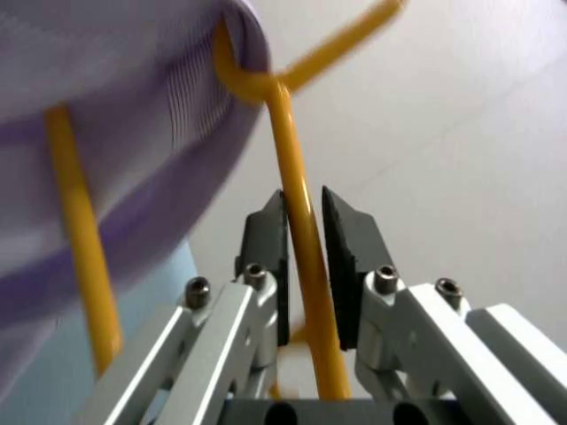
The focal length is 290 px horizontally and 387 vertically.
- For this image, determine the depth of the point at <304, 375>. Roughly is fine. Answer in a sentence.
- It's 59 cm away.
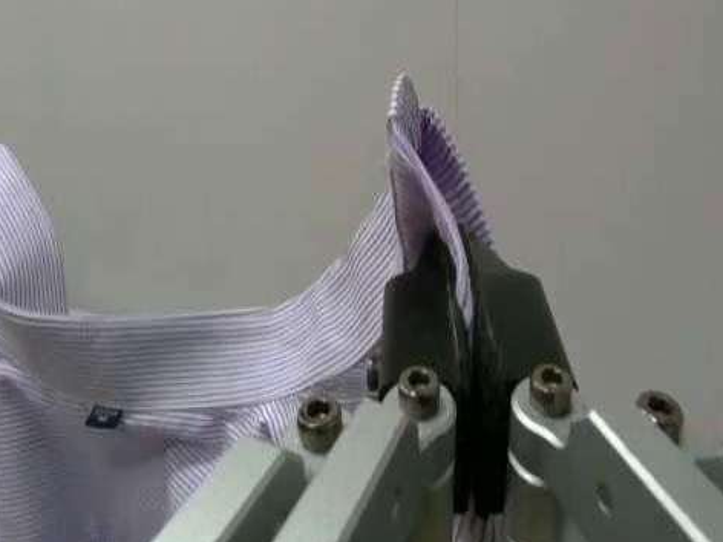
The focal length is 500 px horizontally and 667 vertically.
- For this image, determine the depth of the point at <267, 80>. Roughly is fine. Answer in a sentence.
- It's 93 cm away.
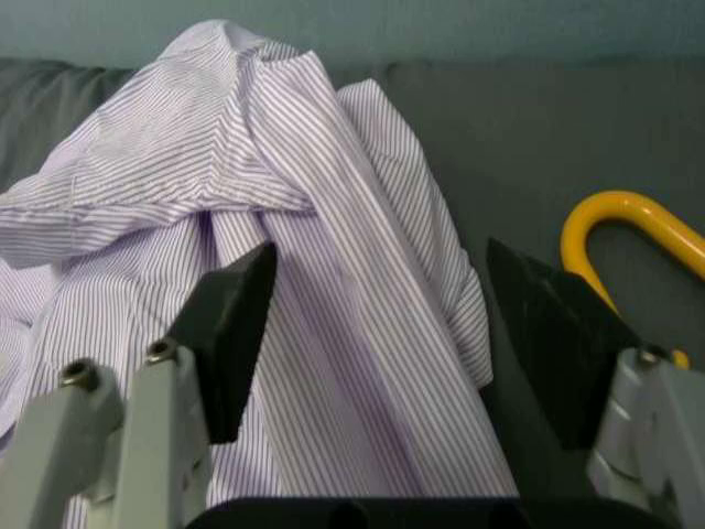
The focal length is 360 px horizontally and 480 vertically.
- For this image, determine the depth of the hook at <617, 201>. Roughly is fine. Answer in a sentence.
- It's 18 cm away.
